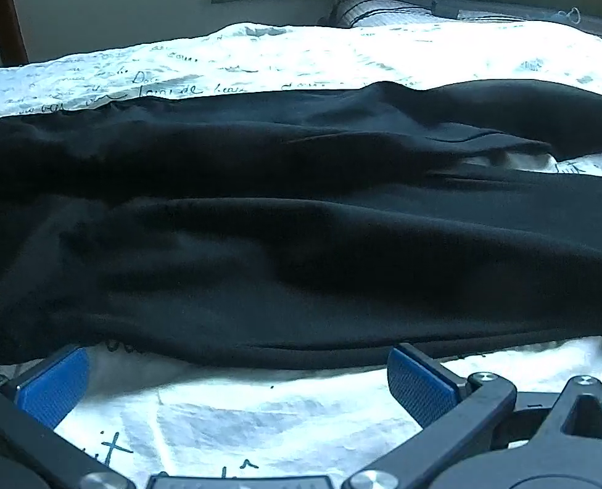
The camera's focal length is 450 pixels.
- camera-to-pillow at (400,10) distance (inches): 40.8
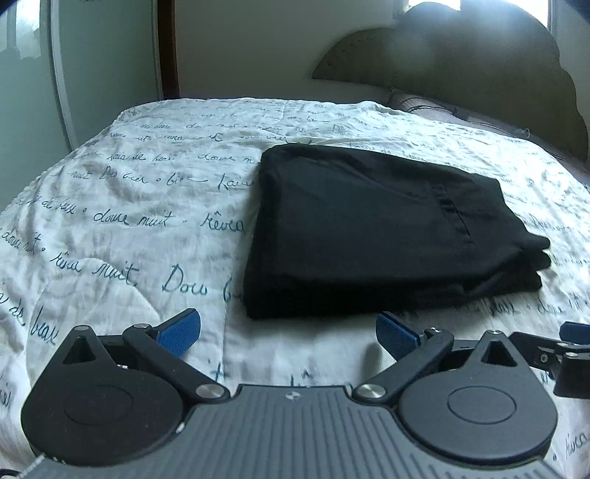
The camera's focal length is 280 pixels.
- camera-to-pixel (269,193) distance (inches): 8.3
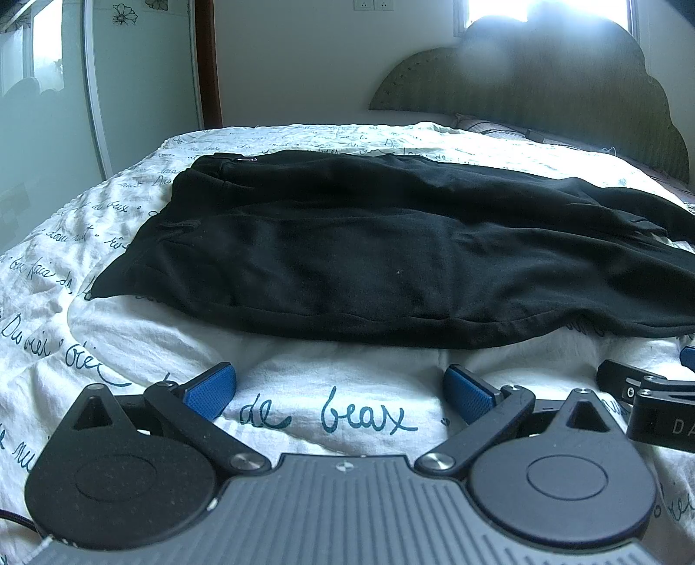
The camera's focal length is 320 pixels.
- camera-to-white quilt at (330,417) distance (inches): 4.7
